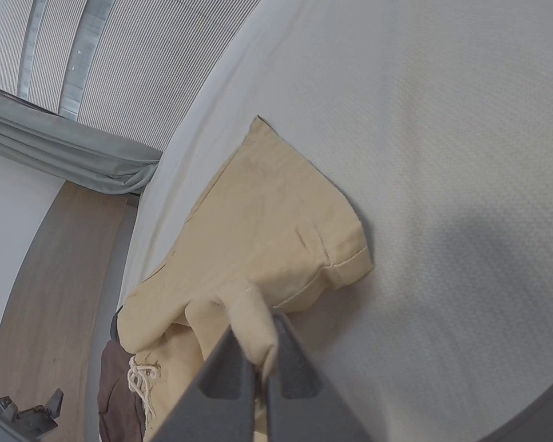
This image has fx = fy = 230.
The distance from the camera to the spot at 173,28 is 682 mm.
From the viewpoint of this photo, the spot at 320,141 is 171 mm away.
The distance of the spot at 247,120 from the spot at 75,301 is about 1050 mm.
